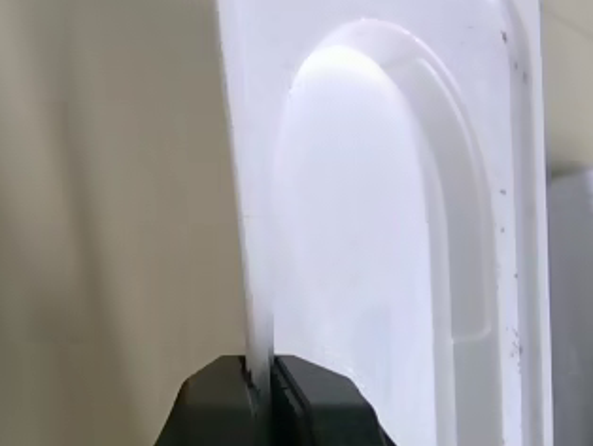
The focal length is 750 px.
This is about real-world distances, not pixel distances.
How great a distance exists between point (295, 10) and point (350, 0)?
0.049 ft

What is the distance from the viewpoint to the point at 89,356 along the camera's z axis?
15.2 cm

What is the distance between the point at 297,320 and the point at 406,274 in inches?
1.26

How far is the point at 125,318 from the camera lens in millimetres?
162

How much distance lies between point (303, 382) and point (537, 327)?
0.101 metres

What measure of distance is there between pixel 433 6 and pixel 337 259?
58 mm

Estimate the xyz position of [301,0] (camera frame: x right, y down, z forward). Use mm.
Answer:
(0, -37, 130)

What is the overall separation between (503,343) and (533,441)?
0.076ft

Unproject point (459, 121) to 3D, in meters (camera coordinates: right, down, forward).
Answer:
(0.032, -0.020, 0.159)

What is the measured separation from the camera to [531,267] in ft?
0.560

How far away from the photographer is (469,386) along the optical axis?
0.158 metres

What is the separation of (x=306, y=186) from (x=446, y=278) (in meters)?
0.043

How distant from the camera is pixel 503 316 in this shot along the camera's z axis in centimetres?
16.1

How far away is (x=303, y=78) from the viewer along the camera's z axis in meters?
0.134

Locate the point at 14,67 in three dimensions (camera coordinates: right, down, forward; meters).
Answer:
(-0.062, -0.035, 0.163)

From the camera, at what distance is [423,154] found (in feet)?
0.518

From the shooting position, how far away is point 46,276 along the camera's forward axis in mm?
151

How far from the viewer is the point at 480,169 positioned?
6.36 inches
